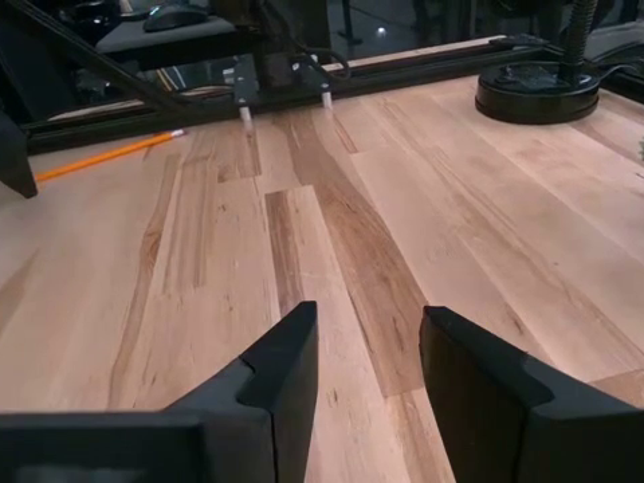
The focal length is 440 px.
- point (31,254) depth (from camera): 36.2 cm.
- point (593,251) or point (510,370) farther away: Point (593,251).
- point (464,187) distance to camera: 36.1 cm.
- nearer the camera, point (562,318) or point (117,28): Point (562,318).
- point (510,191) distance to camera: 34.7 cm.
